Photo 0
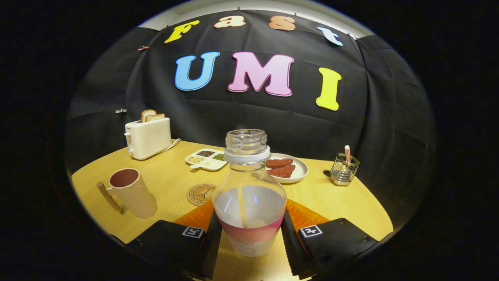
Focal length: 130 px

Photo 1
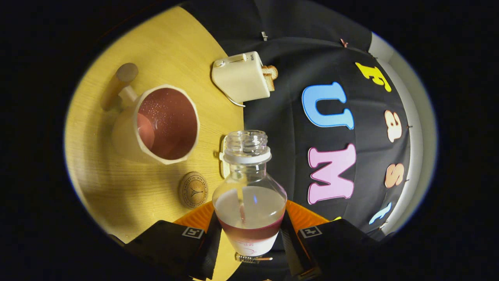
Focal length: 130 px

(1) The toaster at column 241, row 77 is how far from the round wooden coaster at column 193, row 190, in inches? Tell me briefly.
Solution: I get 14.0 inches.
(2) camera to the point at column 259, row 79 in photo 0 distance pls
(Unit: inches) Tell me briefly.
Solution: It's roughly 24.0 inches from the lens.
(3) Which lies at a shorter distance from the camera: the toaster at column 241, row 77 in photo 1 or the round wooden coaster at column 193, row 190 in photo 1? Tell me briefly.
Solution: Pretty sure it's the round wooden coaster.
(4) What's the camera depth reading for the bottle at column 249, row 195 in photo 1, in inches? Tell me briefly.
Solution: The depth is 3.3 inches.
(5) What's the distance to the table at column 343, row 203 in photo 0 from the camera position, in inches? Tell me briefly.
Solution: Looks like 9.5 inches.
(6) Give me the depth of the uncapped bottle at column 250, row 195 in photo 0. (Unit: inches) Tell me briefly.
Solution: About 3.3 inches from the camera.
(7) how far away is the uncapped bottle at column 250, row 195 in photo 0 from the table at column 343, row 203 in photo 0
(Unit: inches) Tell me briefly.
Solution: Estimated: 13.4 inches.
